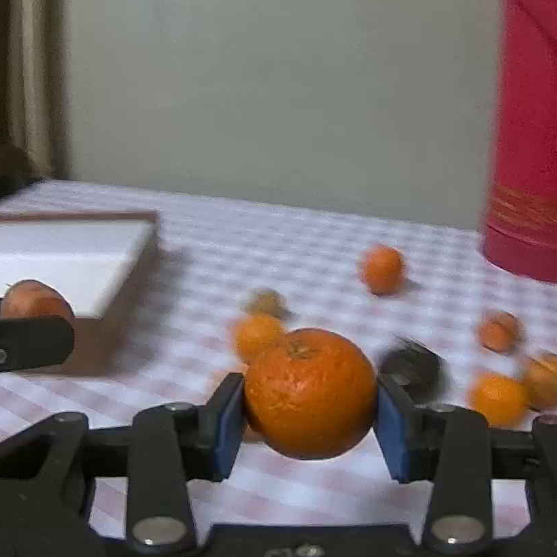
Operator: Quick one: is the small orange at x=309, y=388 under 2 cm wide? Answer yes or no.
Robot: no
